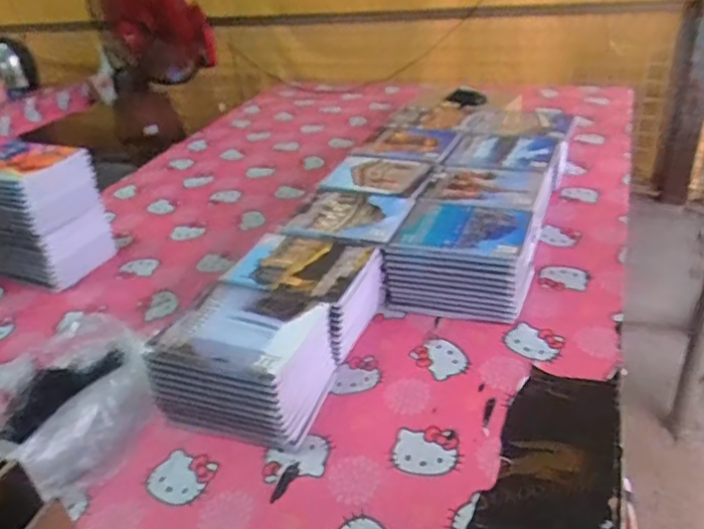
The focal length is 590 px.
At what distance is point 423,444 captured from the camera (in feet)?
2.422

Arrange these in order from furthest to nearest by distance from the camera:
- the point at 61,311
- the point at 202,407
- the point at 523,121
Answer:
1. the point at 523,121
2. the point at 61,311
3. the point at 202,407

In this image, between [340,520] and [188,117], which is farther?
[188,117]

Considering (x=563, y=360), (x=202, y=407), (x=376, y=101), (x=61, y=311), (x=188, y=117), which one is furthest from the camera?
(x=188, y=117)

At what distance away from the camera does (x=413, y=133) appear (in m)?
1.359

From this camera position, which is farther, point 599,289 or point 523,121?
point 523,121

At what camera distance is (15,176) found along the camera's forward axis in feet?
3.407

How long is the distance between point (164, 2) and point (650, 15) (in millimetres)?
1666

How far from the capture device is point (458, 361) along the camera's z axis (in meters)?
0.864

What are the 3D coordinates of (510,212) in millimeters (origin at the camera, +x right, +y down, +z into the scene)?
(268, -88, 1001)

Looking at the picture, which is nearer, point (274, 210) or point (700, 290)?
point (274, 210)

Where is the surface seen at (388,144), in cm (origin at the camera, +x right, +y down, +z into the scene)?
(7.9, -26.1, 129.2)

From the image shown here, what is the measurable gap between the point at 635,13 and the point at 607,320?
53.01 inches

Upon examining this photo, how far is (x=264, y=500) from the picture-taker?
689 mm

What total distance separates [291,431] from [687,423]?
1.607 meters

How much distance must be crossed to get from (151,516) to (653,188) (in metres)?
2.132

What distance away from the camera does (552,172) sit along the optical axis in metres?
1.192

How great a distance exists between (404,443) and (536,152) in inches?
28.24

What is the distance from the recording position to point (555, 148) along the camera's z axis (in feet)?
4.149

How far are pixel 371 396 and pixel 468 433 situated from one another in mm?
144

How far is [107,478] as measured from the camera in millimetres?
742

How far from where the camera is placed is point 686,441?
5.941ft

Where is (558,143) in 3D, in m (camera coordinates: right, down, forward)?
(0.448, -0.262, 1.288)
